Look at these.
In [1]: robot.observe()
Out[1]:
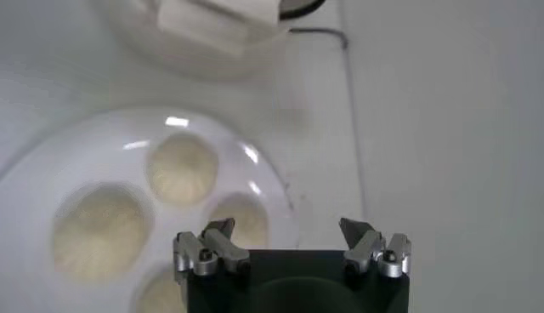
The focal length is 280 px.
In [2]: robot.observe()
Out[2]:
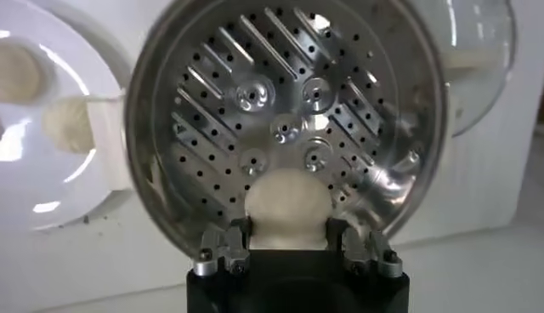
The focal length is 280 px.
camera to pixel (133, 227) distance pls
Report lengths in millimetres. about 459 millimetres
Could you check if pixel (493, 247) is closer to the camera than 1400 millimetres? yes
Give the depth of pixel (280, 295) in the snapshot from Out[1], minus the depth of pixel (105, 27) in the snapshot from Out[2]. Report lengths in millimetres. -246 millimetres
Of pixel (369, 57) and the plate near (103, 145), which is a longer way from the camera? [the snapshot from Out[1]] pixel (369, 57)
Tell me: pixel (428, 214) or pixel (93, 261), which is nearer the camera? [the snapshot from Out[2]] pixel (93, 261)
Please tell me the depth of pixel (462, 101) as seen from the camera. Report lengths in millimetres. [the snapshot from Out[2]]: about 507 millimetres
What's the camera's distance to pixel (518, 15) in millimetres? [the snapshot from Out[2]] about 480 millimetres
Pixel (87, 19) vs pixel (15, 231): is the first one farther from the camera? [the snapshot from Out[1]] yes
